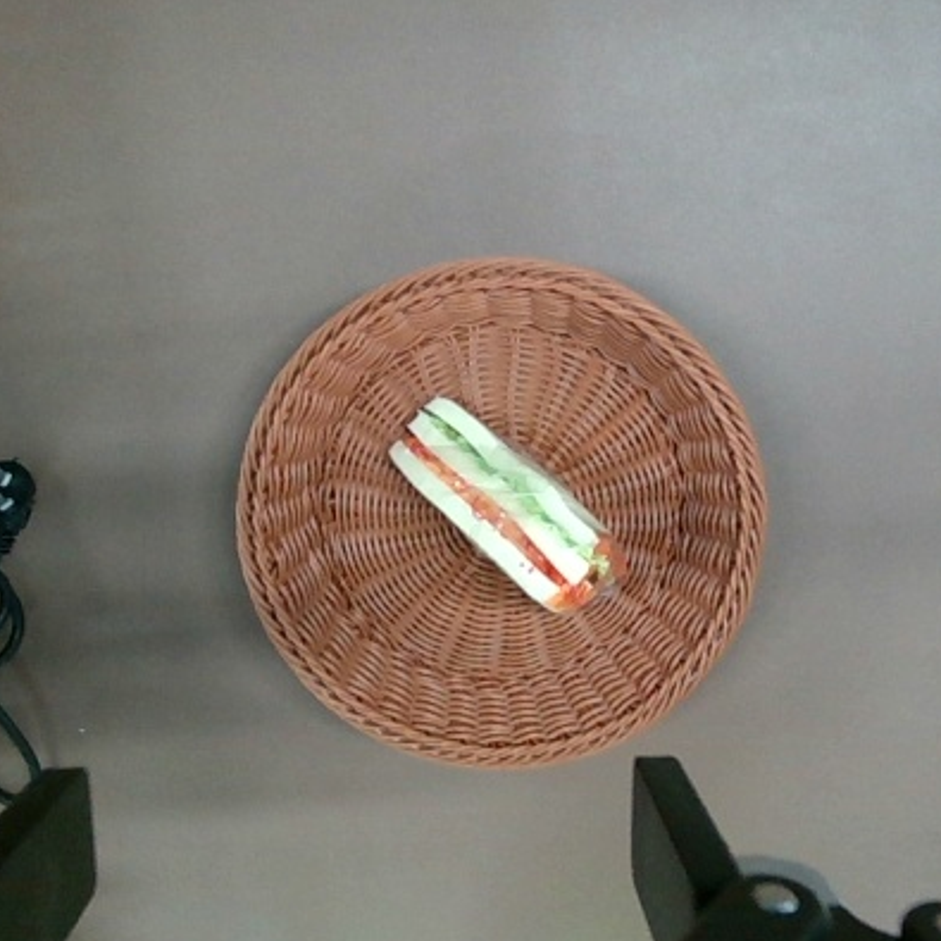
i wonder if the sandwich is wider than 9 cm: Nope.
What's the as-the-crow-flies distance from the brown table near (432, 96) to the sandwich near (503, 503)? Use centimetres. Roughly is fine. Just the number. 24
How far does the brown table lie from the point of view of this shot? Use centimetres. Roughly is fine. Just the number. 52
